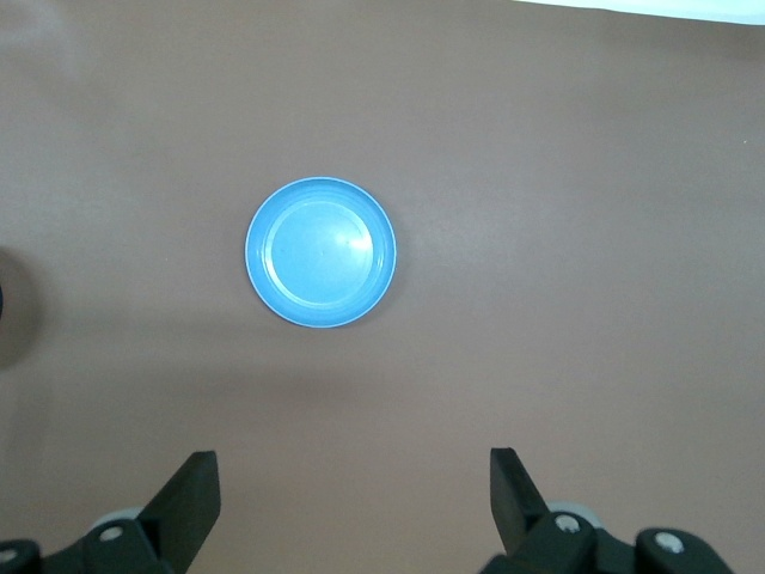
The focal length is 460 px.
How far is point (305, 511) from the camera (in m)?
0.640
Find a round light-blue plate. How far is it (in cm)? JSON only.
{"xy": [319, 248], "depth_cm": 61.7}
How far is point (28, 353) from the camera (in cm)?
61.6
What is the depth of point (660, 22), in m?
0.635
